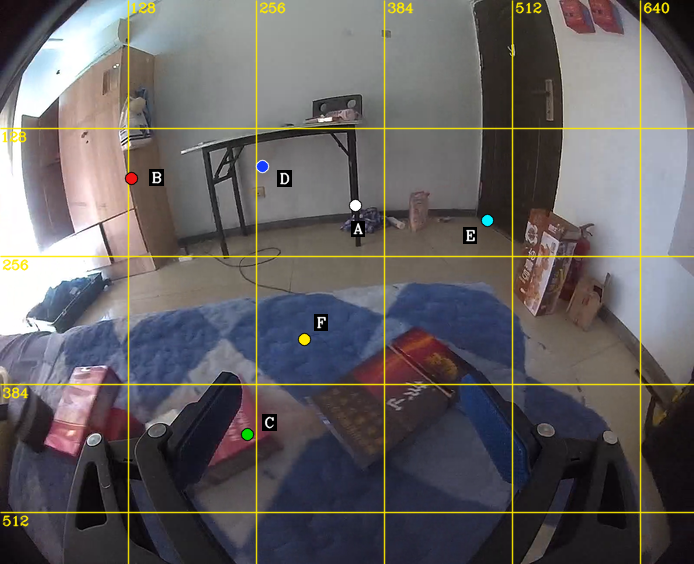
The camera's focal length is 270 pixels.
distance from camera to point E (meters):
1.73
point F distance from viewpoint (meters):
0.21
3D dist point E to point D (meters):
1.61
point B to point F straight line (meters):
1.64
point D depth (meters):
1.50
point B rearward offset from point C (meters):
0.92
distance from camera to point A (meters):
1.28
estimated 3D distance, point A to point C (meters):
1.27
